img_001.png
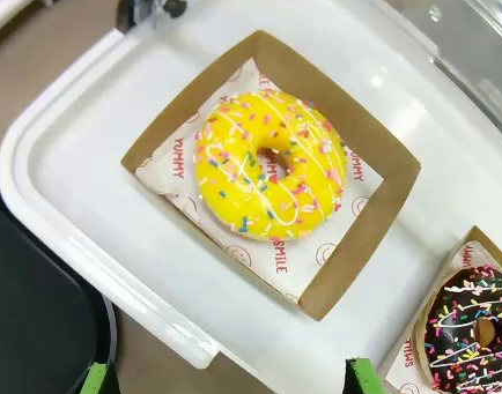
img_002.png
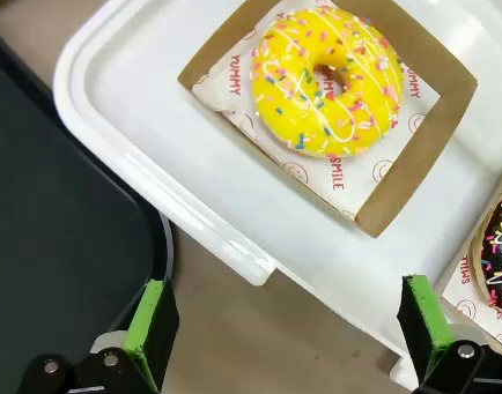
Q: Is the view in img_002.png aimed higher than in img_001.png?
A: no
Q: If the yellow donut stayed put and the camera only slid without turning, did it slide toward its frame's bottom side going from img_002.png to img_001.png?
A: no
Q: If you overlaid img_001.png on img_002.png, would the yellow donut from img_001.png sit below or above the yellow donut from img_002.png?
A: below
